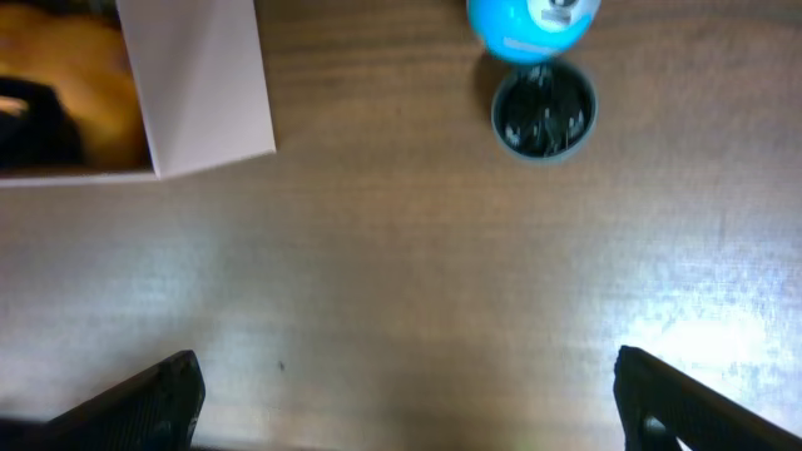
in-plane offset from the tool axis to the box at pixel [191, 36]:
104 millimetres to the left, 73 millimetres up
